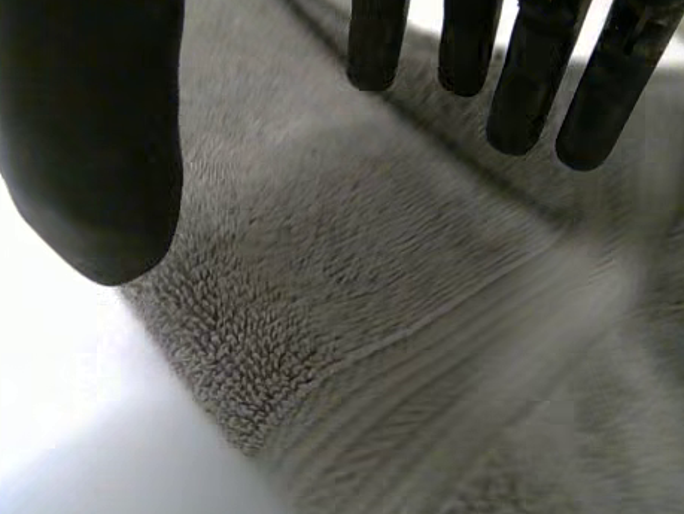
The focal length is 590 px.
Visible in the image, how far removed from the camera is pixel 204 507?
246 millimetres

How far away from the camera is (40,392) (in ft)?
0.827

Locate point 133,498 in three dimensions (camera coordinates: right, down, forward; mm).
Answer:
(-83, 96, 242)

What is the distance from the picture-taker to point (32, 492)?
236 mm

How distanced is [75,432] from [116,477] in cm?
2.5

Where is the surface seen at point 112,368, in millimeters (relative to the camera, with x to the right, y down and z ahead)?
(-99, 48, 262)

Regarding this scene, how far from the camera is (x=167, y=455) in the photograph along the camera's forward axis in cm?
25.2

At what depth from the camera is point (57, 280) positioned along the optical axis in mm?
273

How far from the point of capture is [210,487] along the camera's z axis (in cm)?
25.0

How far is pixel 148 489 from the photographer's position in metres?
0.245

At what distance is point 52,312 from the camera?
0.267 metres

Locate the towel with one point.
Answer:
(398,325)

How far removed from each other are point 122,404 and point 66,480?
0.034m

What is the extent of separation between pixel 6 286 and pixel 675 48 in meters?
0.542
